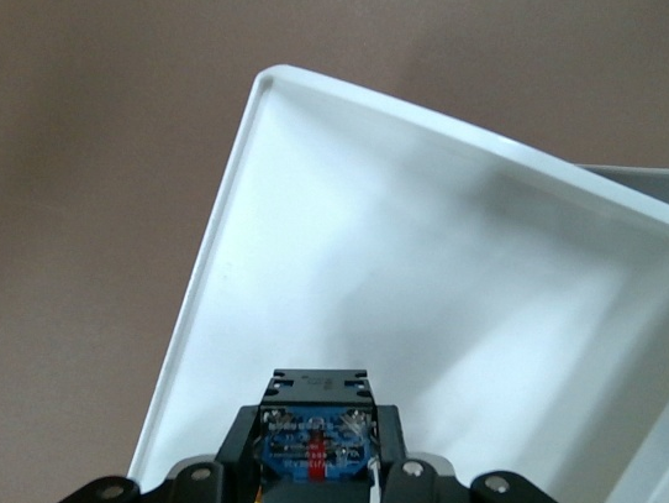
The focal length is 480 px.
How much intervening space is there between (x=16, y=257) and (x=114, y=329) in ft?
0.286

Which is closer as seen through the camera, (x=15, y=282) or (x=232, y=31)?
(x=232, y=31)

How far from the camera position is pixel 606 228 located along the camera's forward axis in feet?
0.598

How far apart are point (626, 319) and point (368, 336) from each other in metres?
0.106

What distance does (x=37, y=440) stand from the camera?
0.392 m

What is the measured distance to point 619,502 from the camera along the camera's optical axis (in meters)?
0.188

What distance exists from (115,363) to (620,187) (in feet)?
1.179

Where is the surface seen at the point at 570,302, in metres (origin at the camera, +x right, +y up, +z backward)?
(0.097, -0.021, -0.193)

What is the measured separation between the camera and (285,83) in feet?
0.562

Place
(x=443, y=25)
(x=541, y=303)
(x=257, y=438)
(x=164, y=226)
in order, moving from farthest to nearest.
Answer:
(x=164, y=226)
(x=443, y=25)
(x=541, y=303)
(x=257, y=438)

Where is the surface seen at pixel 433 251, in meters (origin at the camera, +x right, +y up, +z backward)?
(0.041, 0.000, -0.195)

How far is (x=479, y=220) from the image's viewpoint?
18.8 centimetres

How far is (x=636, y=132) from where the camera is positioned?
31.8cm

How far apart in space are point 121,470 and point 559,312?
1.204ft

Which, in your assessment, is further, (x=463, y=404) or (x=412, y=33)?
(x=412, y=33)

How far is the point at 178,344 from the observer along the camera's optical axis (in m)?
0.202

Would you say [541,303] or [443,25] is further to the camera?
[443,25]

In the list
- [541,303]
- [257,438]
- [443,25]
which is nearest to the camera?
[257,438]

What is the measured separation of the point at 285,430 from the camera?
0.141 metres

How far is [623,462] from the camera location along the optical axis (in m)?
0.190

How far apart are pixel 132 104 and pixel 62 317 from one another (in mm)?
169

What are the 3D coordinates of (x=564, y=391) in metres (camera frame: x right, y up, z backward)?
(0.099, -0.060, -0.201)

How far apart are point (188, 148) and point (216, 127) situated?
0.98 inches
